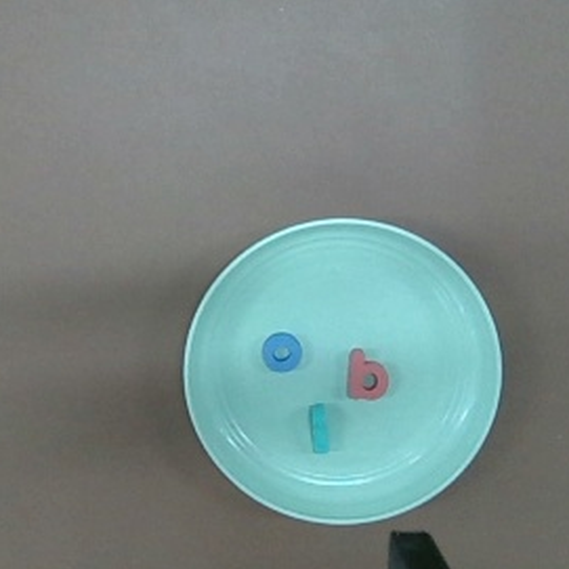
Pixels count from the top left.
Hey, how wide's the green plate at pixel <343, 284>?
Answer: 19.6cm
